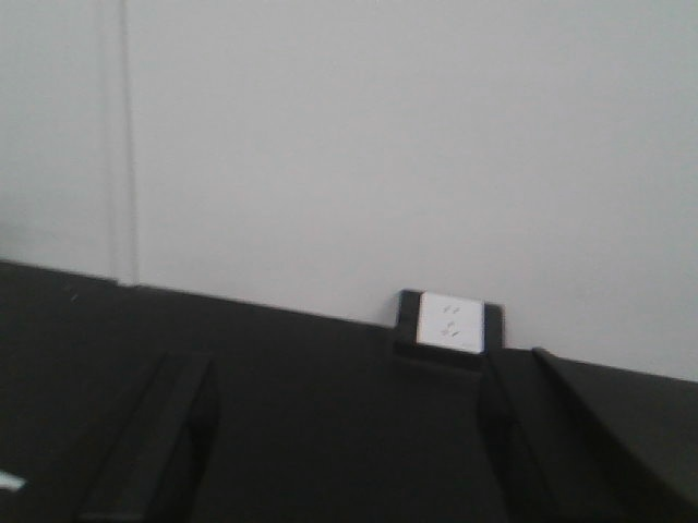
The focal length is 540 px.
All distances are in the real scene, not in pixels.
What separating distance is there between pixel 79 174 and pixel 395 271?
514mm

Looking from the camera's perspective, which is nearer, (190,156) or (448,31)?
(448,31)

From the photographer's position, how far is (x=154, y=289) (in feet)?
2.720

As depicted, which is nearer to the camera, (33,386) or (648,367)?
(33,386)

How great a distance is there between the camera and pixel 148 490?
2.99 inches

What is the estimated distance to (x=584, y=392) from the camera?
0.094m

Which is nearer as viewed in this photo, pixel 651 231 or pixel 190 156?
pixel 651 231

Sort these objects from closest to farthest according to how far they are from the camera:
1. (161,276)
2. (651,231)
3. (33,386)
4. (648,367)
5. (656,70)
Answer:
(33,386) → (656,70) → (651,231) → (648,367) → (161,276)

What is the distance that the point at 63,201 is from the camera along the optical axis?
0.864 meters

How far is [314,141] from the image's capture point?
76.0 cm

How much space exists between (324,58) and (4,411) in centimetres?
55.0

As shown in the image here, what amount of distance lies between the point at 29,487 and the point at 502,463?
7.7cm

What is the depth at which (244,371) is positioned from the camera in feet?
2.135

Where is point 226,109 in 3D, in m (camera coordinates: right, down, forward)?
(-0.175, -0.192, 0.771)

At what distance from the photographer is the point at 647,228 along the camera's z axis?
710 millimetres

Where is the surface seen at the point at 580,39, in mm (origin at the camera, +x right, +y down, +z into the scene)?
(282, -249, 662)

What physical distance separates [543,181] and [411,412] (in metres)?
0.349

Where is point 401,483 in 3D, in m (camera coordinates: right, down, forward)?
(0.049, 0.225, 0.508)

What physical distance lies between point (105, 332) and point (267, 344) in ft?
0.677

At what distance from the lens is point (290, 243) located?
81.4 centimetres

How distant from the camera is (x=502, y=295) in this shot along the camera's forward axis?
77.5cm

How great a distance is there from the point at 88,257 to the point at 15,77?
29.2cm

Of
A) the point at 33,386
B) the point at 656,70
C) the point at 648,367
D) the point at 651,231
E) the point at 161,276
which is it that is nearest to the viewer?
the point at 33,386
